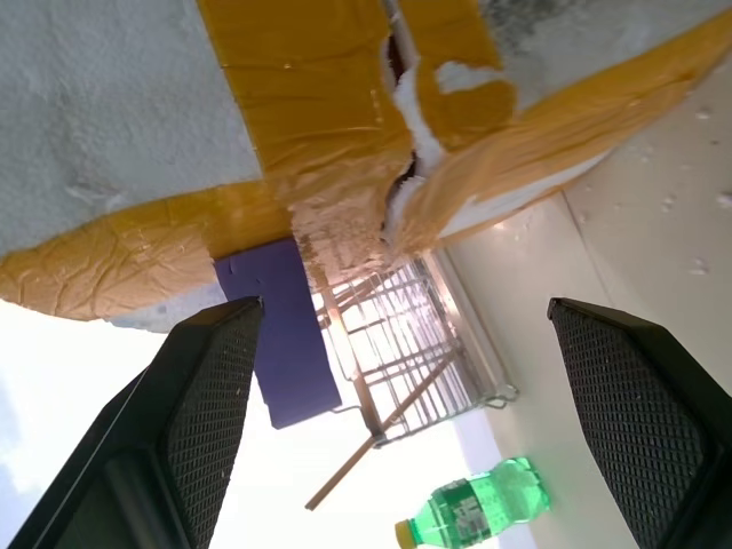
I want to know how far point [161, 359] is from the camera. 7.0 centimetres
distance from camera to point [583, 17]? 8.0 centimetres
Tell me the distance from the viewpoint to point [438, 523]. 46.6 centimetres
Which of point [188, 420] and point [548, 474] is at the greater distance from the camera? point [548, 474]
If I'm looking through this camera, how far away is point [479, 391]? 47.3 centimetres
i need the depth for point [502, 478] 47.0 centimetres
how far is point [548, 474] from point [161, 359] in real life 47.3 centimetres
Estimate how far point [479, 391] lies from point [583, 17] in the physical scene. 43.5 centimetres
